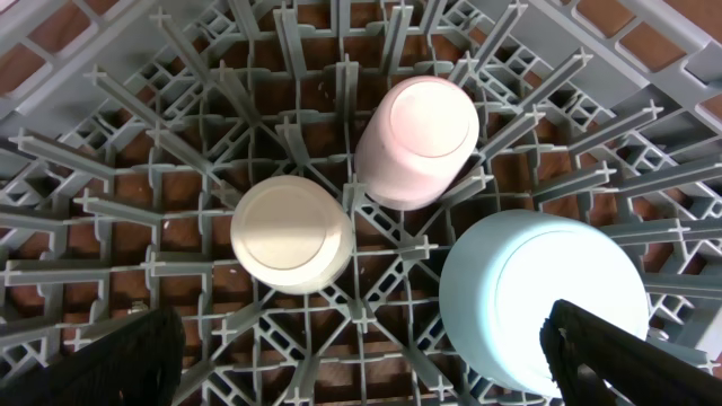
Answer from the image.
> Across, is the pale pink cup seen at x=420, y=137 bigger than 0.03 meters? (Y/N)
Y.
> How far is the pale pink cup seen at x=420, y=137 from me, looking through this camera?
Approx. 0.202 meters.
